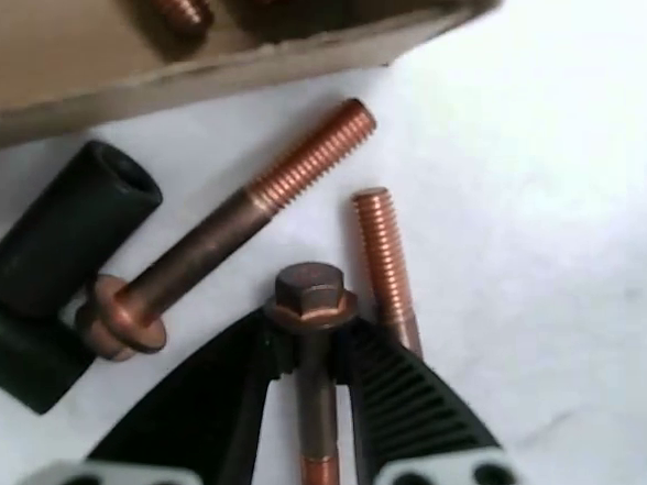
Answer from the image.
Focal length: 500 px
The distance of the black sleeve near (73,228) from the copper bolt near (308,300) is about 5.8 cm.
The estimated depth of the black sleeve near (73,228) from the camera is 11.8 cm.
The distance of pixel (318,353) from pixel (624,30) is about 11.0 cm.
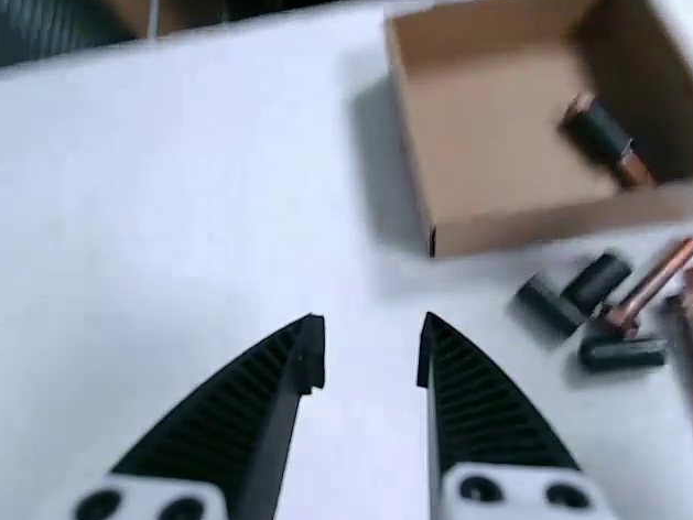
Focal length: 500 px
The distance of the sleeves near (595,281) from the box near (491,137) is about 11.9 cm.
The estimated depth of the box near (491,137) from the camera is 32.5 cm.
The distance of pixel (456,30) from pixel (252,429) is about 32.0 cm.
